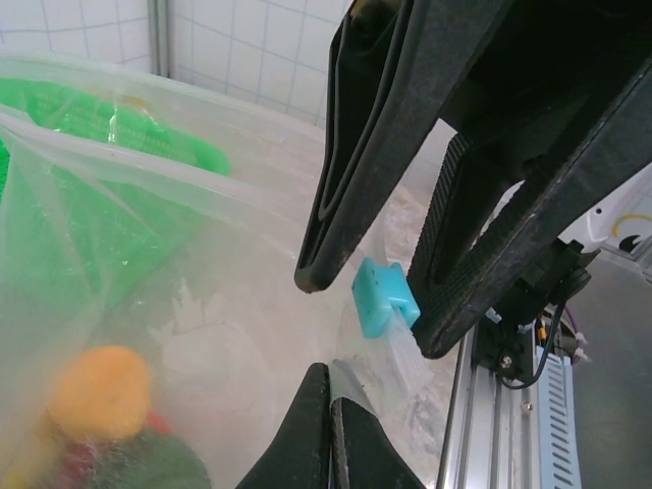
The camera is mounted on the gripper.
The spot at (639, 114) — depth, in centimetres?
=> 6.8 cm
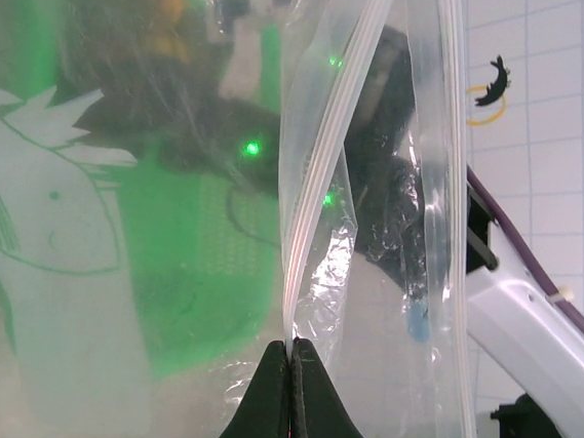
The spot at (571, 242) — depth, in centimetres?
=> 64.0 cm
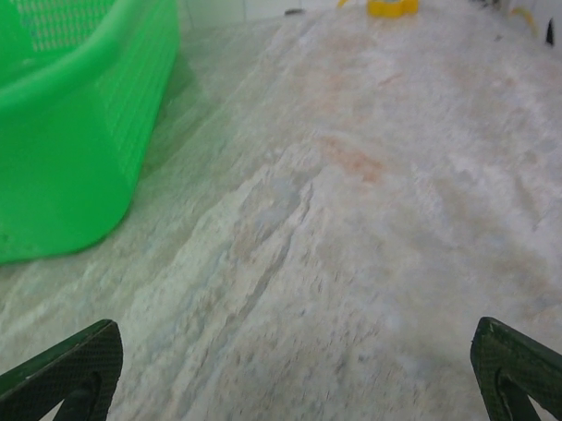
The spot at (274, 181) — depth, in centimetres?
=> 21.6 cm
